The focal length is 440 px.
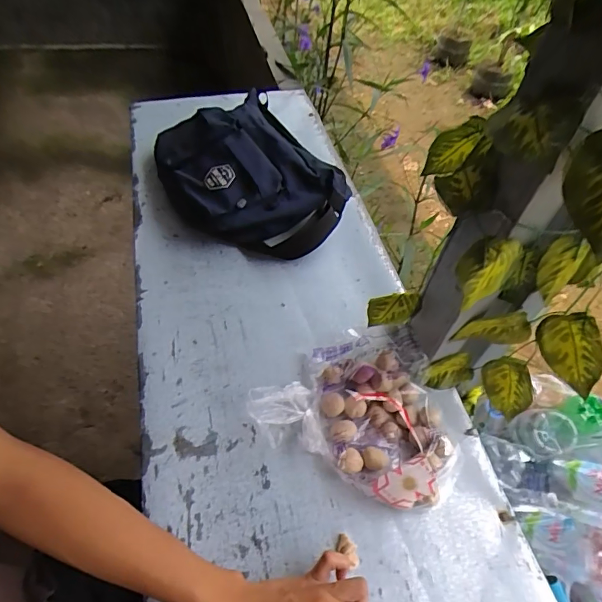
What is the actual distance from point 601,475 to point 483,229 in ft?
1.003

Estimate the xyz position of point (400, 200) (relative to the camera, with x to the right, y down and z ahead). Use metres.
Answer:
(0.511, -0.520, 2.259)

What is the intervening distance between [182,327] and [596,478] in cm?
53.7

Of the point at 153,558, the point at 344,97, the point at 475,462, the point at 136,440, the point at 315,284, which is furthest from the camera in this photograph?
the point at 344,97

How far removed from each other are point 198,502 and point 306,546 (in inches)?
5.06

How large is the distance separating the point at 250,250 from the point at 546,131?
495 millimetres

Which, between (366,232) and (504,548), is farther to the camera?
(366,232)

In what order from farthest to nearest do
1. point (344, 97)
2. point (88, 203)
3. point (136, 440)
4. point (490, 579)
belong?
1. point (88, 203)
2. point (344, 97)
3. point (136, 440)
4. point (490, 579)

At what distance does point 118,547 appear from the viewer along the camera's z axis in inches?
15.26

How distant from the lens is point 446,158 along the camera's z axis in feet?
1.603

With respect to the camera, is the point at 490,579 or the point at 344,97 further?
the point at 344,97

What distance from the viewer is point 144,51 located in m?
2.110

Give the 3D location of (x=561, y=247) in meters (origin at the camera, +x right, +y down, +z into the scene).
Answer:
(0.237, -0.049, 0.399)

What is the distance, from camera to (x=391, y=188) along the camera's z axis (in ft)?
7.322

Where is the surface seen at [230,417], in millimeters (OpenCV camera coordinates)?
(-89, 148, 557)

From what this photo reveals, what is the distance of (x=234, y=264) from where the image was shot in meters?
0.706

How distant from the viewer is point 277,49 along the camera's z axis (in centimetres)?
128.0

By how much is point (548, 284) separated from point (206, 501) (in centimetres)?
43.0

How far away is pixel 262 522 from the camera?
19.29 inches

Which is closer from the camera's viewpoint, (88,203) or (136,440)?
(136,440)

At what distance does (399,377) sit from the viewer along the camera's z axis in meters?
0.558

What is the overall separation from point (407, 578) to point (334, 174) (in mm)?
561

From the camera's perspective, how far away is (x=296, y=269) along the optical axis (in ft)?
2.334
